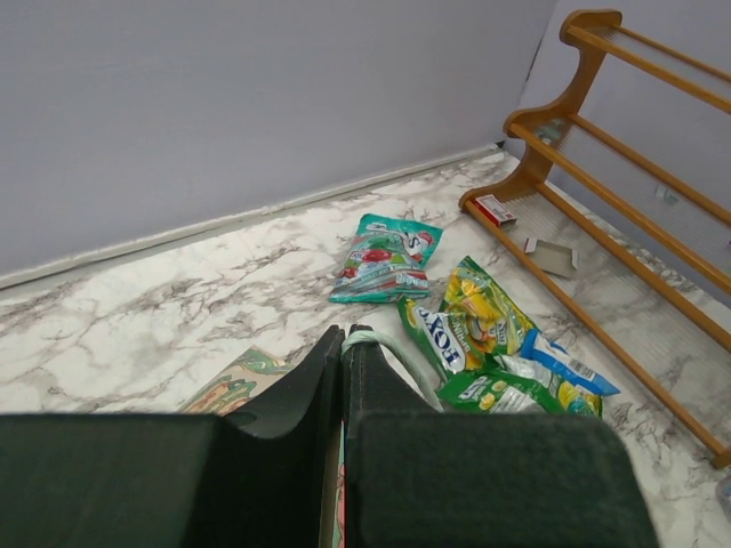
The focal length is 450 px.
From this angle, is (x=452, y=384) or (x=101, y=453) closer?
(x=101, y=453)

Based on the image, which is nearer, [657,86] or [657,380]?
[657,380]

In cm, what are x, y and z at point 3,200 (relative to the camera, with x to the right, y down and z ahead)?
(-40.9, -8.9, 49.6)

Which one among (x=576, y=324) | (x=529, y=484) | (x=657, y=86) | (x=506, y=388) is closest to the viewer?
(x=529, y=484)

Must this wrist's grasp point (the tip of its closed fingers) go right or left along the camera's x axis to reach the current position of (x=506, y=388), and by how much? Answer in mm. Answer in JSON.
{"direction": "right", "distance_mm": 147}

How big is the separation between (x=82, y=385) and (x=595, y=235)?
0.74 m

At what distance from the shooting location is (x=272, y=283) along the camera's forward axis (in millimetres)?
598

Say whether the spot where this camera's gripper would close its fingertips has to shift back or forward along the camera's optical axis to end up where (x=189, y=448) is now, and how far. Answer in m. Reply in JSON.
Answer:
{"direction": "back", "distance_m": 0.117}

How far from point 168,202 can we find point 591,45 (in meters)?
0.60

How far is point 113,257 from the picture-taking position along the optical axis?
0.59 meters

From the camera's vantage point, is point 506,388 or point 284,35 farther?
point 284,35

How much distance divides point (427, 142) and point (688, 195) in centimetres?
42.8

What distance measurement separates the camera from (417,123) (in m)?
0.79

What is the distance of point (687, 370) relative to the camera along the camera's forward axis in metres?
0.58

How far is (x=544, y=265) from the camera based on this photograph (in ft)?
2.22

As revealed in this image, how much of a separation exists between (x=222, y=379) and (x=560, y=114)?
0.63 meters

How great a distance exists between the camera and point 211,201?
653 millimetres

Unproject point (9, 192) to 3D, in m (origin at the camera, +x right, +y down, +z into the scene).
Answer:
(-0.402, -0.098, 0.494)

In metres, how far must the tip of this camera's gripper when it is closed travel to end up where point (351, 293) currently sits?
0.43

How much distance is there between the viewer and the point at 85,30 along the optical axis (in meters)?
0.43

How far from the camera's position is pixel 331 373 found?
0.10 metres

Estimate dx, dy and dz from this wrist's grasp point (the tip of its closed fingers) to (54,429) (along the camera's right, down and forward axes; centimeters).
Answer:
(-1.6, -0.7, -11.6)

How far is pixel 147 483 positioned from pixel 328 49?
0.65 metres

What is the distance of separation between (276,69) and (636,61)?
0.44 m

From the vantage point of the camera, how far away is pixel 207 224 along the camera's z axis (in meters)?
0.66

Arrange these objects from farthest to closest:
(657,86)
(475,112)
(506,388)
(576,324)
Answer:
(475,112), (657,86), (576,324), (506,388)

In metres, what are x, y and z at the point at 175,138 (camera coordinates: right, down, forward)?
(-0.245, -0.178, 0.561)
